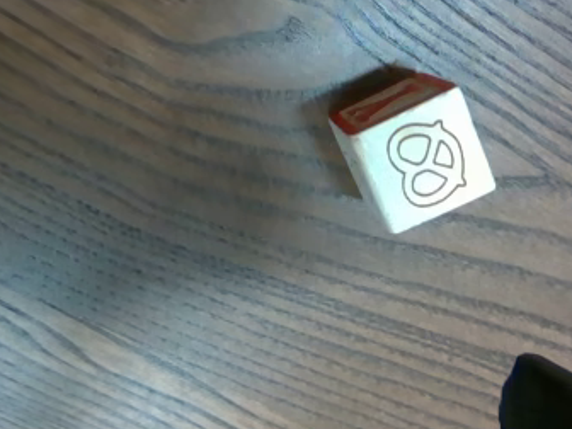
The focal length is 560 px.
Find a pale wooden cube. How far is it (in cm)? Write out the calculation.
Location: (404, 131)
Edge pixels: (354, 178), (472, 124)
Apparent span = √((472 − 354)² + (178 − 124)²) = 130 px
Real span ≈ 3.2 cm
Distance from the camera = focal length × real span / apparent span = 560 × 3.2 / 130 = 13.8 cm
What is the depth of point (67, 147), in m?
0.17
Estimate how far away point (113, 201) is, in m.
0.18
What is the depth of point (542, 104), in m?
0.17
